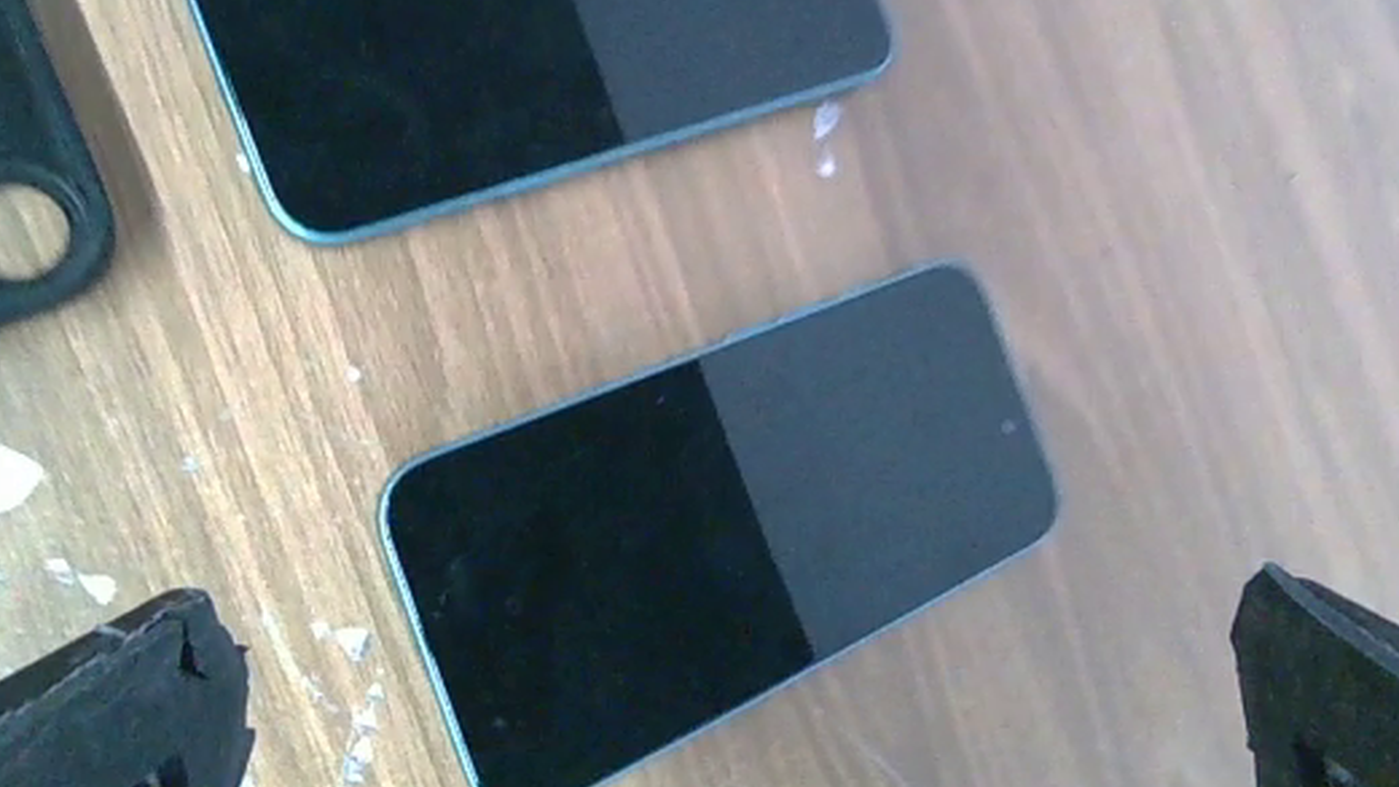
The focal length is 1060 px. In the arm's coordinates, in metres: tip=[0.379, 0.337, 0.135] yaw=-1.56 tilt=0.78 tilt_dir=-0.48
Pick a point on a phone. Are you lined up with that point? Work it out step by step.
Phone: at (447, 36)
Where the gripper would land if it went straight down: (482, 577)
Offset right in the image ≈ -0.012 m
Offset up in the image ≈ 0.105 m
Image right, in the arm's axes = (cos(yaw), sin(yaw)) = (cos(-1.56), sin(-1.56)) = (0.011, -1.000)
Image up, in the arm's axes = (-sin(yaw), cos(yaw)) = (1.000, 0.011)
Move = offset right × image right + offset up × image up = -0.012 × (0.011, -1.000) + 0.105 × (1.000, 0.011) = (0.105, 0.013) m
New position = tip + move = (0.379, 0.337) + (0.105, 0.013) = (0.484, 0.350) m
Length of the move = √(0.105² + 0.013²) = 0.106 m
Lined up (within 0.02 m)? 0.106 ≥ 0.02, so no
